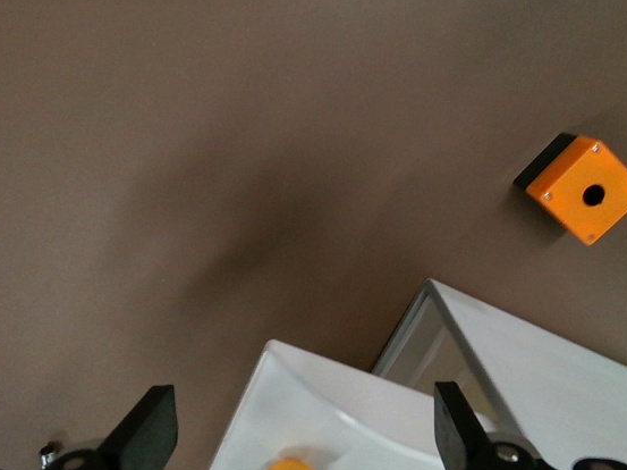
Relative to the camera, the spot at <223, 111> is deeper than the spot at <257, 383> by 160mm.
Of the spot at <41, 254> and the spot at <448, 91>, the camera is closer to the spot at <448, 91>.
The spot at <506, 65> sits 421mm from the camera.
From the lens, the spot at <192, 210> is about 484mm away.
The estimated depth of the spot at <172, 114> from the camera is 446mm.
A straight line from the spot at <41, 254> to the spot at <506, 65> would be 539mm long.
